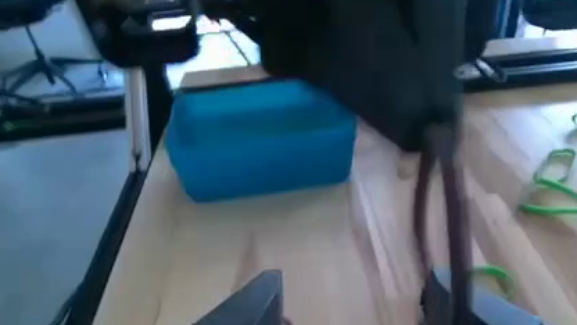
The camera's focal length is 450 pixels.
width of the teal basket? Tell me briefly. 176 mm or so.
